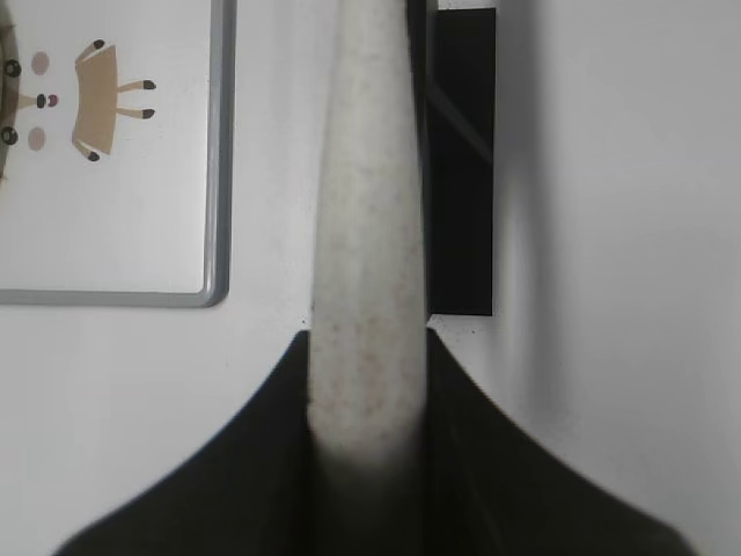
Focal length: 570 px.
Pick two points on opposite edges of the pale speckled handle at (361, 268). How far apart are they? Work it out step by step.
Real span ≈ 1.7 cm
Edge pixels: (315, 268), (423, 268)
Apparent span = 423 − 315 = 108 px
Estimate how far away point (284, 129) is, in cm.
30.8
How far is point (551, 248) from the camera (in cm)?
28.7
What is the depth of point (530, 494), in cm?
6.5
